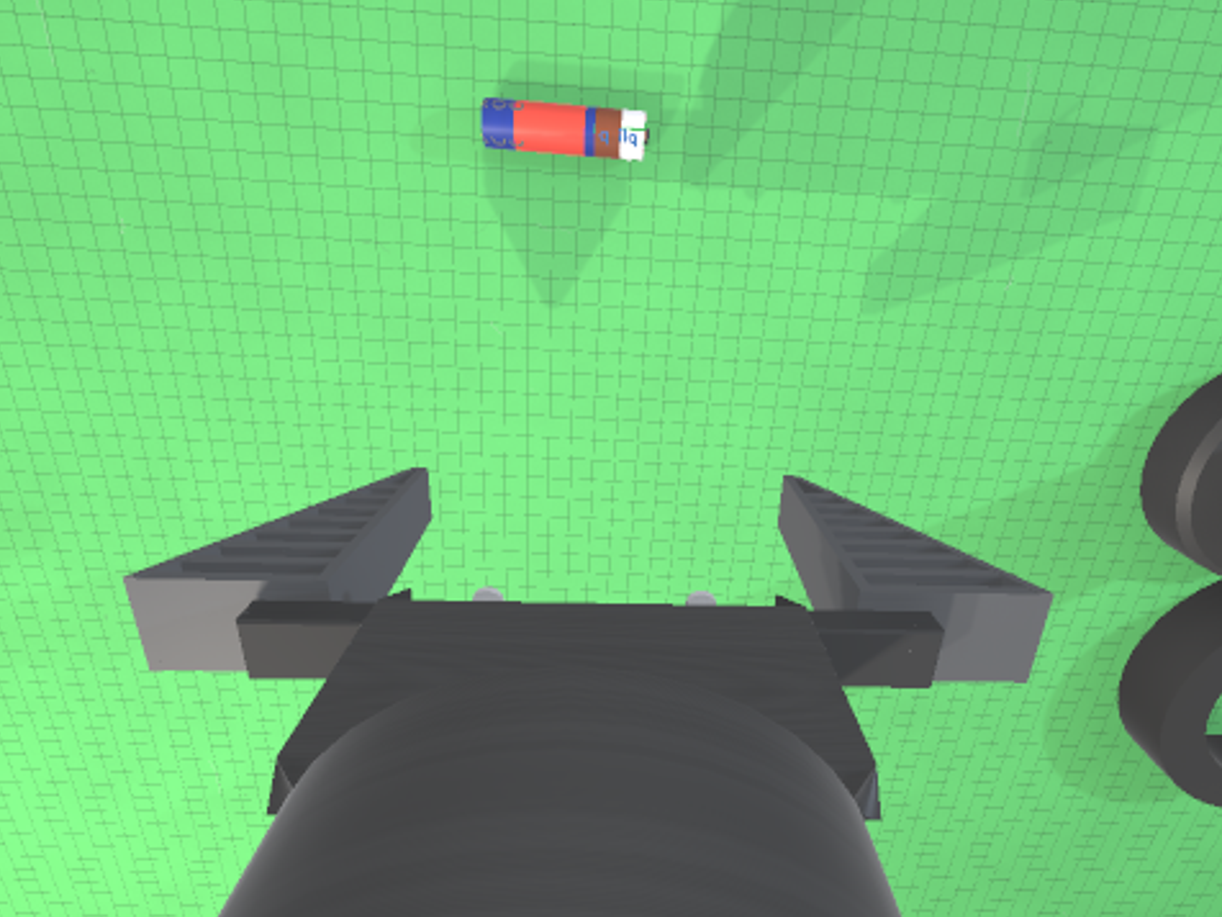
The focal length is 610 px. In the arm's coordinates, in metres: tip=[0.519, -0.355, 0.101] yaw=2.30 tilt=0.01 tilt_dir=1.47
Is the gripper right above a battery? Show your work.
Battery: at (563, 129)
Where the gripper would land: (611, 402)
Offset right in the picture ≈ -0.015 m
Offset up in the picture ≈ 0.091 m
Picture right, in the arm's axes = (cos(yaw), sin(yaw)) = (cos(2.30), sin(2.30)) = (-0.666, 0.746)
Picture up, in the arm's axes = (-sin(yaw), cos(yaw)) = (-0.746, -0.666)
Move = offset right × picture right + offset up × picture up = -0.015 × (-0.666, 0.746) + 0.091 × (-0.746, -0.666) = (-0.058, -0.072) m
Goal = tip + move = (0.519, -0.355) + (-0.058, -0.072) = (0.461, -0.427) m
Distance to move = √((-0.058)² + (-0.072)²) = 0.092 m
Lined up (within 0.02 m)? 0.092 ≥ 0.02, so no
